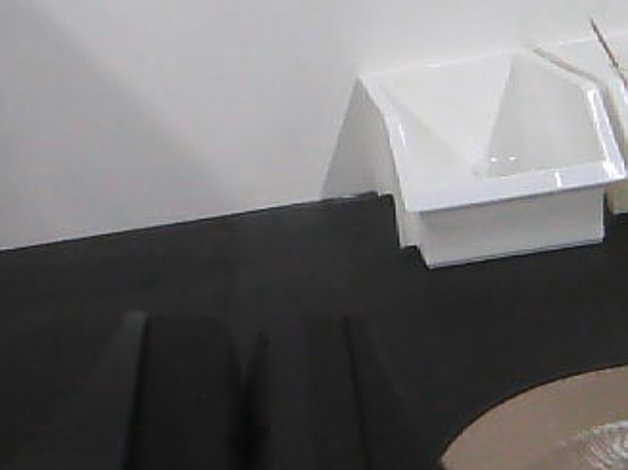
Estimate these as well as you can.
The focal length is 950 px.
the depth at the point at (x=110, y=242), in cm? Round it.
About 86 cm from the camera.
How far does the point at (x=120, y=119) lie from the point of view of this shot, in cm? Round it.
Looks like 86 cm.
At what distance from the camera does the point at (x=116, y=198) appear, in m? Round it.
0.88 m from the camera.
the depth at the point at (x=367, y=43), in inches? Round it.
The point at (x=367, y=43) sits about 33 in away.
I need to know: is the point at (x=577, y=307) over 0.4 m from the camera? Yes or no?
Yes
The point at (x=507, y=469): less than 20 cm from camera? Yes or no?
No
